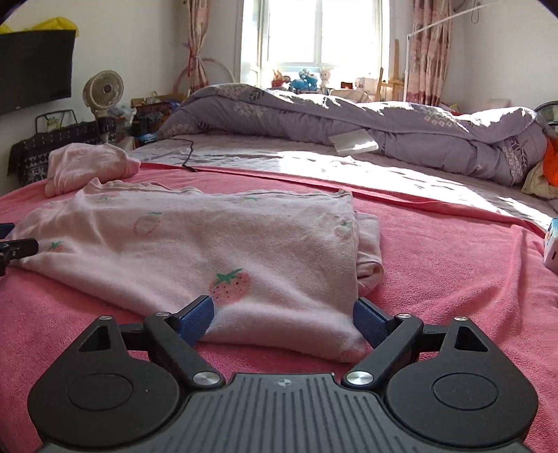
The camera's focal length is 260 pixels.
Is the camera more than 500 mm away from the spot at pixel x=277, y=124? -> yep
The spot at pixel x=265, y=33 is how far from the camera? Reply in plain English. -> The depth is 2438 mm.
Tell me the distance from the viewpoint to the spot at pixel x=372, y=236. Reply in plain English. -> Approximately 248 mm.
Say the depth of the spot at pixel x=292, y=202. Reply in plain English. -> 273 mm or so.
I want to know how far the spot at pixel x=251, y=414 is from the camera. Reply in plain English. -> 44 mm from the camera.
